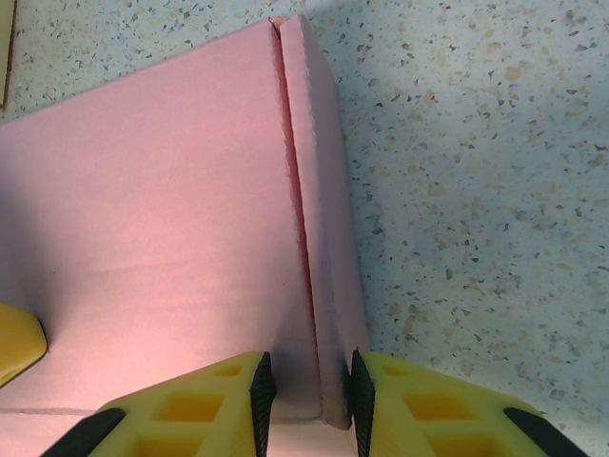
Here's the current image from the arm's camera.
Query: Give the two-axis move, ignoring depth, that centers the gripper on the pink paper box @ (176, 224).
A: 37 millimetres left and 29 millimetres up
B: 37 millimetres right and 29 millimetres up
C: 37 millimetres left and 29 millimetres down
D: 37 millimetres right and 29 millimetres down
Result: A: 37 millimetres left and 29 millimetres up
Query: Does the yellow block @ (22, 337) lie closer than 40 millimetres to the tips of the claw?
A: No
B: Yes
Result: A: No
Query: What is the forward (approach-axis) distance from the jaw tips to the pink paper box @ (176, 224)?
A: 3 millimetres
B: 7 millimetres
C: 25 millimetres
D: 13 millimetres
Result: C: 25 millimetres
